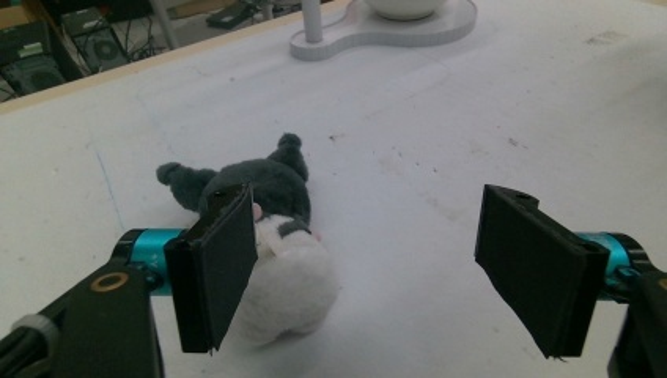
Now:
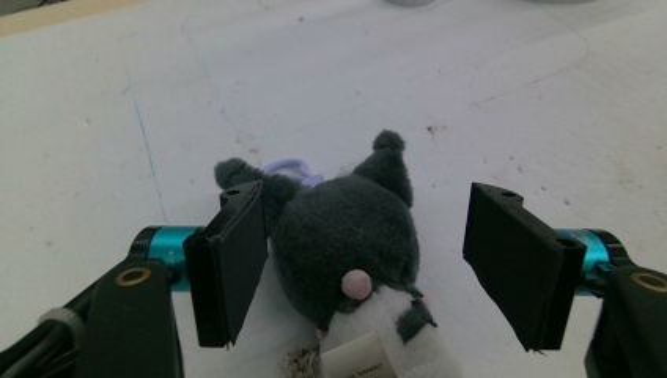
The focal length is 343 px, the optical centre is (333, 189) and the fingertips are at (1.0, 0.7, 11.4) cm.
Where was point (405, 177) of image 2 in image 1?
[300, 160]
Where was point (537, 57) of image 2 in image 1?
[411, 81]
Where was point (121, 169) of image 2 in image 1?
[85, 198]
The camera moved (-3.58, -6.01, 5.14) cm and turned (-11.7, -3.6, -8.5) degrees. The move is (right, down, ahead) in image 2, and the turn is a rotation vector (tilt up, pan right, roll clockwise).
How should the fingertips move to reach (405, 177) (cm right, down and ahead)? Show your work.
Match in image 1: (300, 160)
Lens distortion: small
With the camera's turn undone = (300, 160) rotated by (11.7, 3.6, 8.5) degrees = (331, 84)
Shift in y = 84 − 177 = -93 px
Pixels from centre = 84 − 189 = -105 px
Depth = (focal length × move down − pixels from centre × move ahead) / shift = (343 × (-6.01) − (-105) × 5.14) / (-93) = (-2061.43 − (-539.7)) / (-93) = -1521.73 / (-93) = 16.4 cm
Right of the camera = (x − centre x) × depth / focal length = (405 − 333) × 16.4 / 343 = 3.4 cm
Down from the camera = (y − centre y) × depth / focal length = (177 − 189) × 16.4 / 343 = -0.6 cm
From the fingertips = (right, down, depth) − fingertips = (3.4, -0.6, 16.4) − (1.0, 0.7, 11.4) = (2.4, -1.3, 5.0) cm
If I closed now, would that point be between the fingertips? no
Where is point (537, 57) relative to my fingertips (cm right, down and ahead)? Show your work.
Match in image 1: (411, 81)
Lens distortion: small
With the camera's turn undone = (411, 81) rotated by (11.7, 3.6, 8.5) degrees = (465, 11)
Shift in x = 465 − 537 = -72 px
Pixels from centre = 465 − 333 = 132 px
Depth = (focal length × move right − pixels from centre × move ahead) / shift = (343 × (-3.58) − 132 × 5.14) / (-72) = (-1227.94 − 678.48) / (-72) = -1906.42 / (-72) = 26.5 cm
Right of the camera ≈ 15.9 cm
Down from the camera ≈ -10.3 cm
From the fingertips = (right, down, depth) − fingertips = (15.9, -10.3, 26.5) − (1.0, 0.7, 11.4) = (14.9, -11.0, 15.1) cm
If I closed now, would that point be between the fingertips? no
